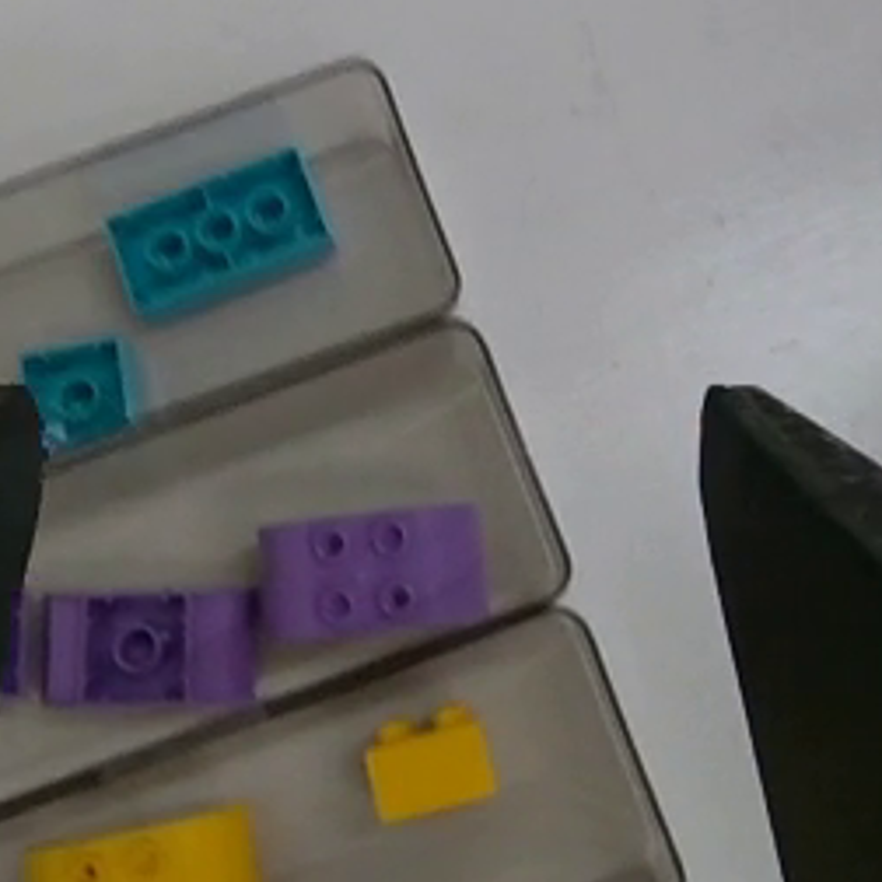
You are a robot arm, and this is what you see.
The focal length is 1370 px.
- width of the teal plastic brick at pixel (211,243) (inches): 1.5
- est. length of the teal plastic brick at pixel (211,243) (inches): 2.5
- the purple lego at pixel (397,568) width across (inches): 1.2
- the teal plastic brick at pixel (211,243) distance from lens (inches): 16.5
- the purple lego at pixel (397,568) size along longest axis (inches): 2.4
